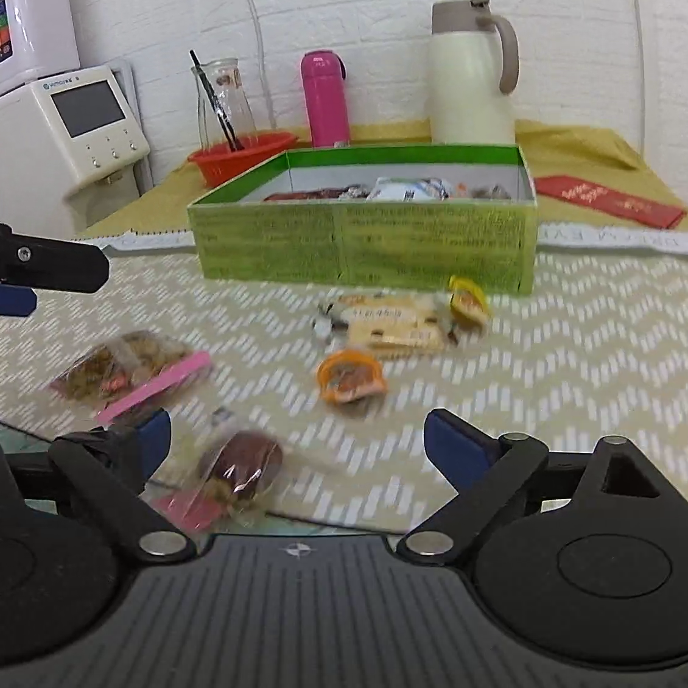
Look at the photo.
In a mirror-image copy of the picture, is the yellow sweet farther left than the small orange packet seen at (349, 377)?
yes
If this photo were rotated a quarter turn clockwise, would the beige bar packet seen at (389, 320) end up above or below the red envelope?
above
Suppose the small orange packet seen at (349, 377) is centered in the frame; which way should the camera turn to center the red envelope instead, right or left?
right
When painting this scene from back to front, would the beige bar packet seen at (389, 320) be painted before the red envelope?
no
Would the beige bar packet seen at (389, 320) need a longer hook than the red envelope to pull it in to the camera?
no
